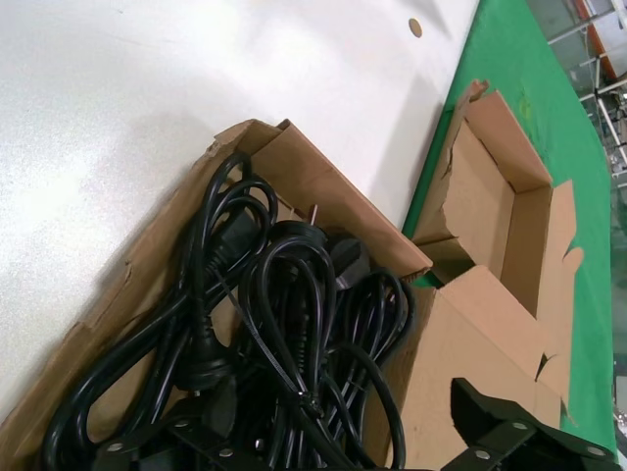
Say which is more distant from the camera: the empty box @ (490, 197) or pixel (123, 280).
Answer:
empty box @ (490, 197)
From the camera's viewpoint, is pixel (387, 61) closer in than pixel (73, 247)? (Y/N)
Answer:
N
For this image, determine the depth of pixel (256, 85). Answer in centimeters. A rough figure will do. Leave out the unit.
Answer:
32
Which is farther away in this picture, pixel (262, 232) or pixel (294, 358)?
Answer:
pixel (262, 232)
